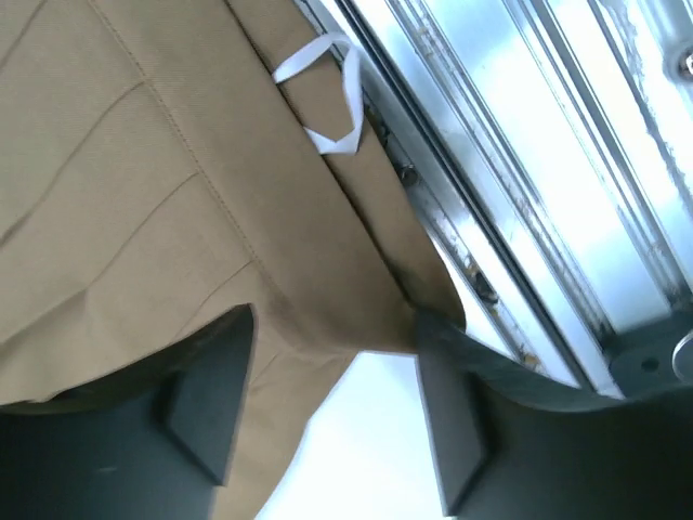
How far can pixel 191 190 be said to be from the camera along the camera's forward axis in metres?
0.180

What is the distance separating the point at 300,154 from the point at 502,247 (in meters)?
0.088

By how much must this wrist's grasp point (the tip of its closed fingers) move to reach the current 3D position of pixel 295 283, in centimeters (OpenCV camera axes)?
(-1.5, -1.0, 1.4)

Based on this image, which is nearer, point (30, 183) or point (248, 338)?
point (248, 338)

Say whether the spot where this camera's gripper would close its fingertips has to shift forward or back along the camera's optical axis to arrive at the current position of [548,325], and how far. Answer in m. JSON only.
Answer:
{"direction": "forward", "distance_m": 0.031}

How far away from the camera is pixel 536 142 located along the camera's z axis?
0.493 ft

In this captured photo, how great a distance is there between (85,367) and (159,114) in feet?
0.513

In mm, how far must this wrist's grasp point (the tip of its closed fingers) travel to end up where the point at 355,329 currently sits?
18

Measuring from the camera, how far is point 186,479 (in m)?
0.090

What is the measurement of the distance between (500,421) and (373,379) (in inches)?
6.03

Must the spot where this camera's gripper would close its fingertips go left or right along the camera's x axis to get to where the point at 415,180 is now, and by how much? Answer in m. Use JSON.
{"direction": "right", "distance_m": 0.032}

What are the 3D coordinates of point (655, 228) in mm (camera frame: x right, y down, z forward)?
(112, -14, 153)

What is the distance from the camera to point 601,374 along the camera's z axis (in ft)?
0.601

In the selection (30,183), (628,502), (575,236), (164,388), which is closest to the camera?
(628,502)

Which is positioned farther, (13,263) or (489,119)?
(13,263)

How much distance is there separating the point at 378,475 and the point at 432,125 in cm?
19.9

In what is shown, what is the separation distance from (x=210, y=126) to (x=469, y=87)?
9.3 centimetres

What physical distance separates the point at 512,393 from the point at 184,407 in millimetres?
65

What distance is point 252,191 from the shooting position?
0.515 feet

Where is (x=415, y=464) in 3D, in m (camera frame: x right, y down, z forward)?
(0.037, 0.111, 0.237)

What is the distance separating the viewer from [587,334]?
177 millimetres

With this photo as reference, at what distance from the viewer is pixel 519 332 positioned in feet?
0.606

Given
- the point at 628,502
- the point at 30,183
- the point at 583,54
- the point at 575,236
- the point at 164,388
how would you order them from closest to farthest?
the point at 628,502, the point at 164,388, the point at 583,54, the point at 575,236, the point at 30,183

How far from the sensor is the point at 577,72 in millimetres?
138

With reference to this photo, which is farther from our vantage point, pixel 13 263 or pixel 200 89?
pixel 13 263

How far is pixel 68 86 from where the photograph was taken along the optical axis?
176mm

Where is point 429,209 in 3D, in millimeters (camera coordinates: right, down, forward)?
(32, -23, 172)
